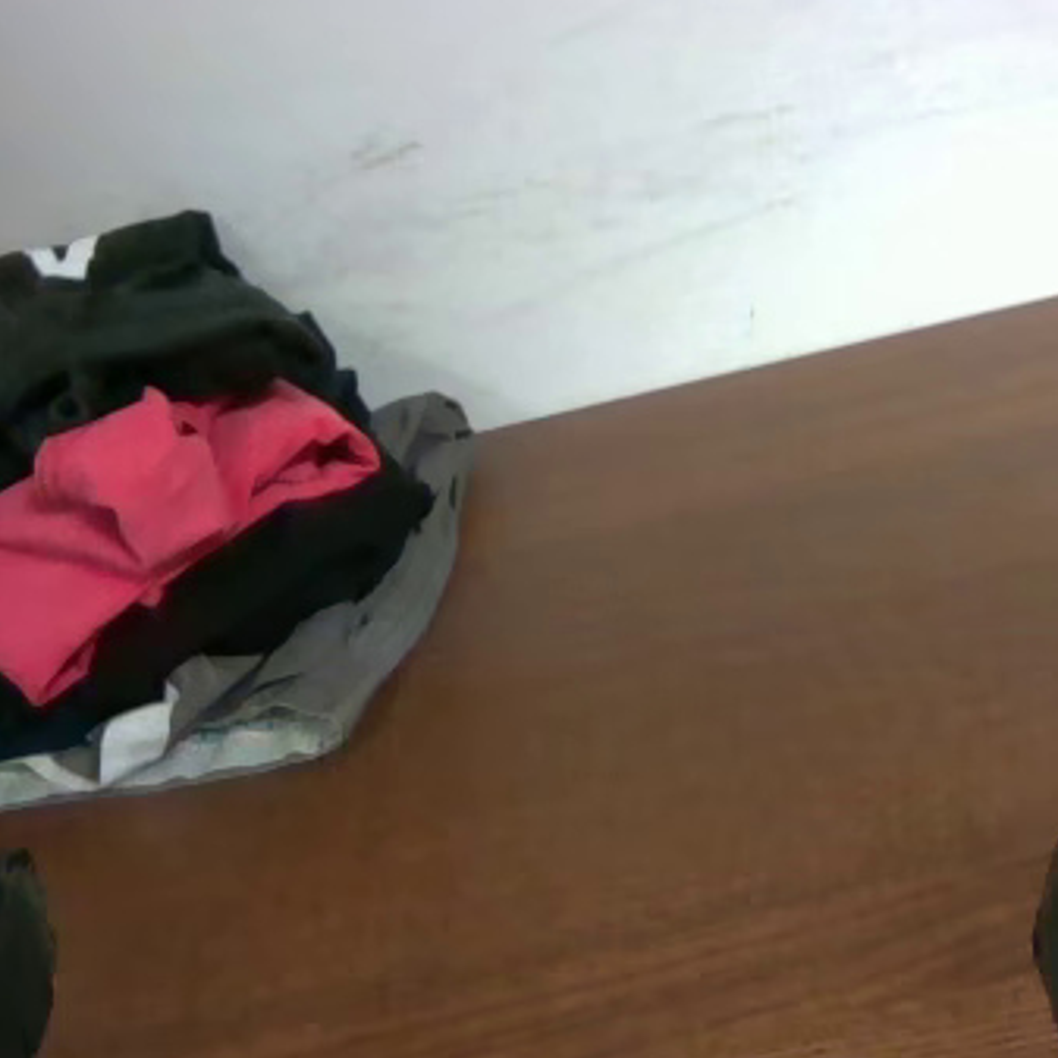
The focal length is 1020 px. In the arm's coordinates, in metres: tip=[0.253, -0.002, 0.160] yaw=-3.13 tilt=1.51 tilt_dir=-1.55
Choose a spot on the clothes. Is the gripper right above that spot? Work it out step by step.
Clothes: pixel (48, 324)
Where the gripper would land: below the picture
Offset right in the picture ≈ -0.194 m
Offset up in the picture ≈ 0.306 m
Picture right, in the arm's axes = (cos(yaw), sin(yaw)) = (cos(-3.13), sin(-3.13)) = (-1.000, -0.012)
Picture up, in the arm's axes = (-sin(yaw), cos(yaw)) = (0.012, -1.000)
Move = offset right · picture right + offset up · picture up = -0.194 · (-1.000, -0.012) + 0.306 · (0.012, -1.000) = (0.198, -0.304) m
Goal = tip + move = (0.253, -0.002) + (0.198, -0.304) = (0.451, -0.306) m
Distance to move = √(0.198² + (-0.304)²) = 0.363 m
Lined up (within 0.02 m)? 0.363 ≥ 0.02, so no
